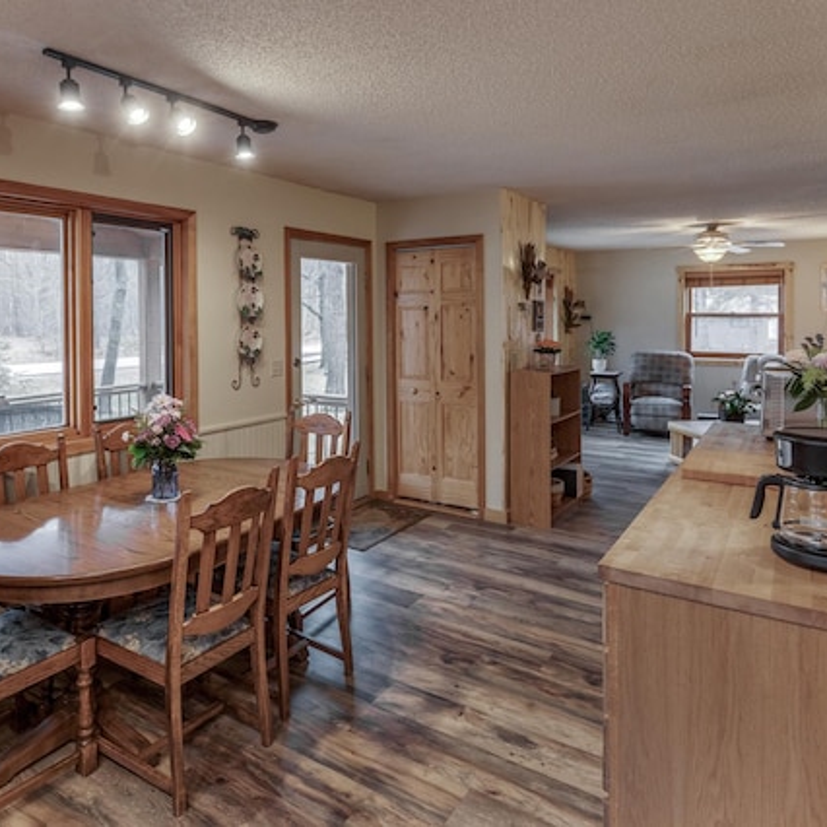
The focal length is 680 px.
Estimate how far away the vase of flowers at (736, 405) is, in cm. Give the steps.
Edge pixels: (716, 405), (758, 405)
Physical size ≈ 26.6 cm
Apparent size = 758 - 716 = 42 px
Depth = focal length × physical size / apparent size = 680 × 26.6 / 42 = 430.7 cm
